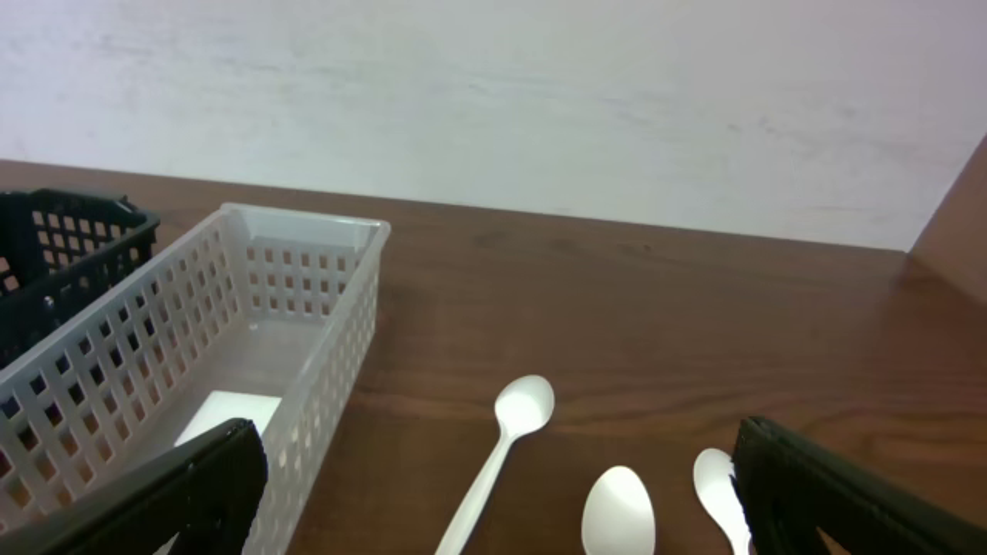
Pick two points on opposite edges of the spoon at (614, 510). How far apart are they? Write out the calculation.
True span ≈ 3.6 cm
Edges: (585, 510), (651, 510)
Apparent span = 651 − 585 = 66 px
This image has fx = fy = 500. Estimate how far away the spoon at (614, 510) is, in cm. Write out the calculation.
Distance from the camera = focal length × true span / apparent span = 500 × 3.6 / 66 = 27.3 cm
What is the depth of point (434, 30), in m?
0.517
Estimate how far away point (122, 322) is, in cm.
27.2
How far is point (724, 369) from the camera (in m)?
0.398
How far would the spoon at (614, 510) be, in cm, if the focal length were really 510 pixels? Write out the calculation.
Distance from the camera = focal length × true span / apparent span = 510 × 3.6 / 66 = 27.8 cm
